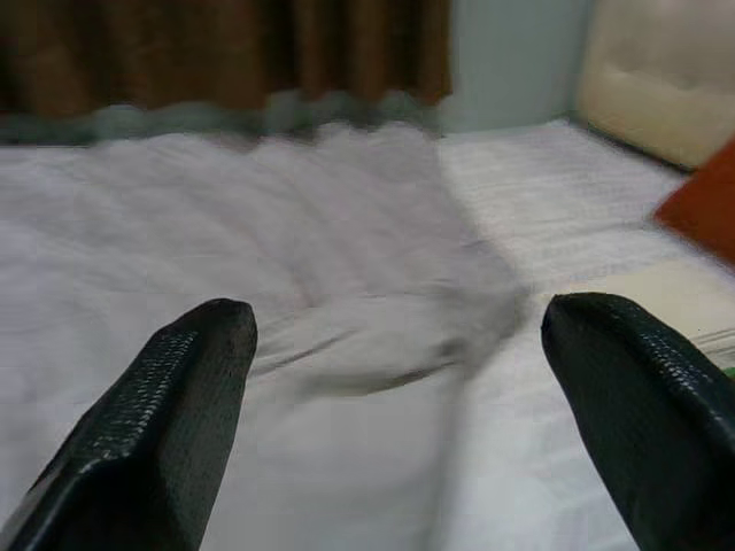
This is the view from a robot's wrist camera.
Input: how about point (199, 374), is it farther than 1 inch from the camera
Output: yes
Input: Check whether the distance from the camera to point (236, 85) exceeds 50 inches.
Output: no
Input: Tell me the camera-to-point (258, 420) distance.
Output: ~15.2 inches
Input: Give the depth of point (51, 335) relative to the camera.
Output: ~20.8 inches
